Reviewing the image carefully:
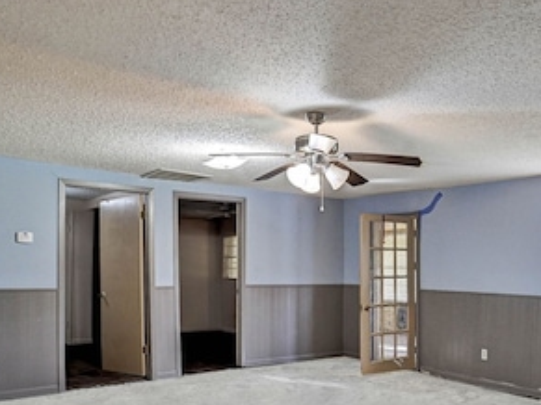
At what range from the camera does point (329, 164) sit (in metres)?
3.70

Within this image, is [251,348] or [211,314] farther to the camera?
[211,314]

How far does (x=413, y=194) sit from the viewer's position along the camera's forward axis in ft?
21.5

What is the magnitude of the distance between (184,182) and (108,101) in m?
3.01

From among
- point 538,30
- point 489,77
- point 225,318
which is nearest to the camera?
point 538,30

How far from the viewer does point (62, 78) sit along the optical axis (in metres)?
3.16

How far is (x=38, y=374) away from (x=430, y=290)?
4307mm

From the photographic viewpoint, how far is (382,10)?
2.09 meters

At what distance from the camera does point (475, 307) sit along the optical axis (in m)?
5.55

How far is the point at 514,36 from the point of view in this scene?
7.17 feet

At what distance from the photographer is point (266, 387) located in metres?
5.44

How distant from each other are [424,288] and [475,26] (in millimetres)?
4593

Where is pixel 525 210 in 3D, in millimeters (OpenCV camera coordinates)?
(2705, 79, 5204)

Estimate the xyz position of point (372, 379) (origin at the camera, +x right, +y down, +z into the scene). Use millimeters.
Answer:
(1172, 2029, 5662)

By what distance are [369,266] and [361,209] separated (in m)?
1.43

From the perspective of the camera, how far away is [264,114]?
3.58 meters

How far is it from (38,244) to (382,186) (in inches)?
148

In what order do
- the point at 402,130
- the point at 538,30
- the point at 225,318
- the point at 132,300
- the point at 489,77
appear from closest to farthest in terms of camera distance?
the point at 538,30
the point at 489,77
the point at 402,130
the point at 132,300
the point at 225,318

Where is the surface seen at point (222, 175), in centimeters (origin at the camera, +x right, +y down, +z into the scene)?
(-48, -26, 604)

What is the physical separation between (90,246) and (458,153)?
6302 millimetres

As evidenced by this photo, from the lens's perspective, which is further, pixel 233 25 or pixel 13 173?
pixel 13 173

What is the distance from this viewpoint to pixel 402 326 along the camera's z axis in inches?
249

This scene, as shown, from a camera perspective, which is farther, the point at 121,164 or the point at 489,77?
the point at 121,164
